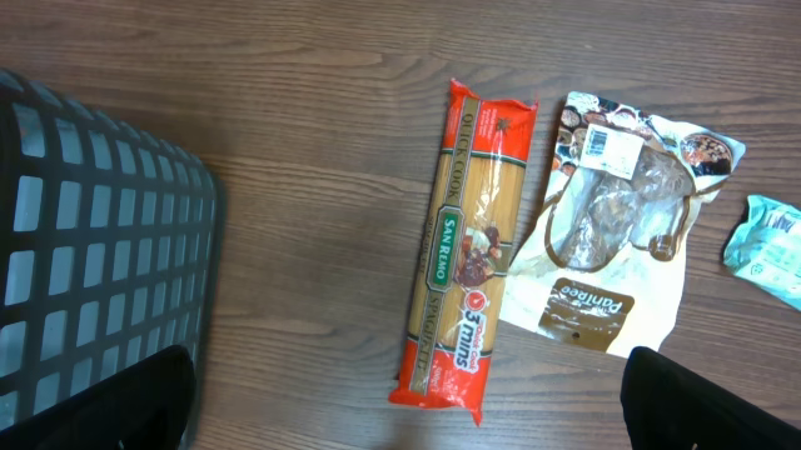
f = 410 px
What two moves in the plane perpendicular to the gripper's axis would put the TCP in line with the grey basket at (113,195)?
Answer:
179 millimeters left, 20 millimeters down
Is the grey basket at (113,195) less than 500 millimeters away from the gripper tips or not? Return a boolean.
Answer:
true
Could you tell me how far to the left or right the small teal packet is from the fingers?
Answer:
331 millimeters right
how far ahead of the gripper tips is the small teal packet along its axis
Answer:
252 millimeters
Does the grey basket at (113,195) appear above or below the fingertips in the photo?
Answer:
above
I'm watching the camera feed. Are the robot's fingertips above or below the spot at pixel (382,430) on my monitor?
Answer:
above
